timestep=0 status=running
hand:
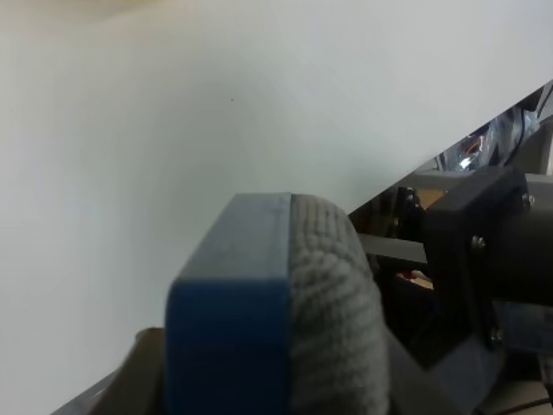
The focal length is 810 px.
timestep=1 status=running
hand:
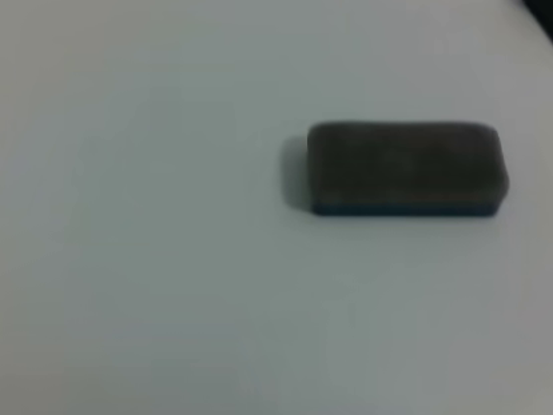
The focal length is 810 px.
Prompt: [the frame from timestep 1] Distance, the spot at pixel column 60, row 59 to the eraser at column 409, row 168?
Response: 0.248 m

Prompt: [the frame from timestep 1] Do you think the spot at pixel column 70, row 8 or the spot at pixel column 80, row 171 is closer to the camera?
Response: The spot at pixel column 80, row 171

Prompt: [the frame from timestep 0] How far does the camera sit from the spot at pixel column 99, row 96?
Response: 0.397 m

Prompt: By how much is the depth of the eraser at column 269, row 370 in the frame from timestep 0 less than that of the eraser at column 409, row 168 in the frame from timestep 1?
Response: 0.381 m

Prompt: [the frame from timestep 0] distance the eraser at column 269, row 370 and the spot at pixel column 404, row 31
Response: 0.531 m

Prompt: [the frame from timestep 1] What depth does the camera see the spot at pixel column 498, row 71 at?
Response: 0.542 m

